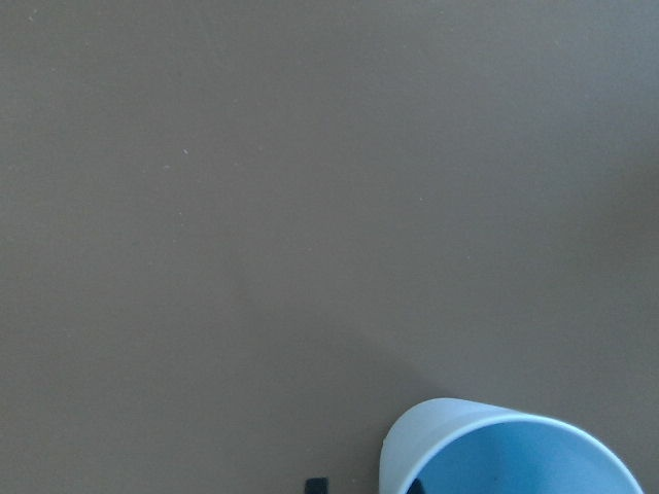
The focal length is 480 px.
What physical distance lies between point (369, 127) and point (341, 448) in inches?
5.82

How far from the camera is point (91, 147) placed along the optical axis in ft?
0.736

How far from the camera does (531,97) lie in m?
0.232

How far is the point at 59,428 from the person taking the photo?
20.9 cm

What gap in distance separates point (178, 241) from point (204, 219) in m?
0.015

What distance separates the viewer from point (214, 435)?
21.1 cm

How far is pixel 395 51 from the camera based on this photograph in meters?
0.233

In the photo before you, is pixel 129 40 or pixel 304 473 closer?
pixel 304 473

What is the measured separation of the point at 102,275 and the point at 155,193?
44 mm

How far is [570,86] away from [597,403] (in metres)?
0.150

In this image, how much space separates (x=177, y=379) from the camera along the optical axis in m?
0.213

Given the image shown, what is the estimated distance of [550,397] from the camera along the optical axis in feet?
0.708

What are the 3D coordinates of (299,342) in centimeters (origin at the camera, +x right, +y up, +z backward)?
(-1.4, -4.2, -21.6)

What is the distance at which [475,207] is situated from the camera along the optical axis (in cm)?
22.5

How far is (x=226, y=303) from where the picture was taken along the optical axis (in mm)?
217

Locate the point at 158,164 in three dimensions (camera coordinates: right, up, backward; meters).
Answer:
(-0.080, 0.040, -0.224)

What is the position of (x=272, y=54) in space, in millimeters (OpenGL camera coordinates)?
(-28, 95, -232)

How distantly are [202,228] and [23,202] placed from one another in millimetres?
84

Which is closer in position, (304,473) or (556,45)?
(304,473)

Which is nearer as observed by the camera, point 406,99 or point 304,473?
point 304,473
